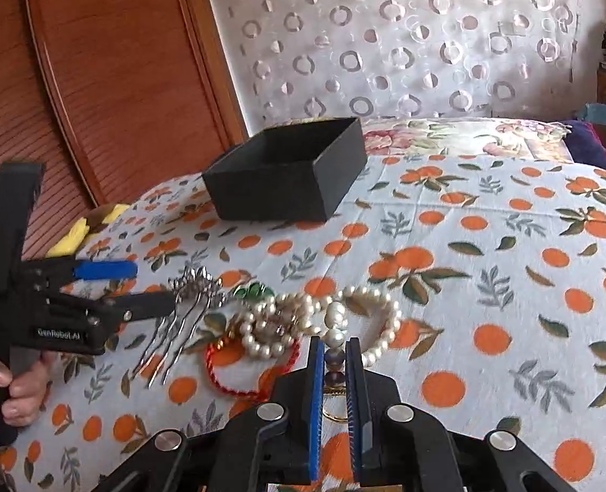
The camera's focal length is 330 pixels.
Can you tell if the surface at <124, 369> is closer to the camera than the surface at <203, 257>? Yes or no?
yes
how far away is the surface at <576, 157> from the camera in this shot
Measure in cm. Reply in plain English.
From the lens, the surface at <576, 157> is about 79 cm away.
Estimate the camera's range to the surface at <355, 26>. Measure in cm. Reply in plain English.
The camera sees the surface at <355, 26> at a depth of 171 cm.
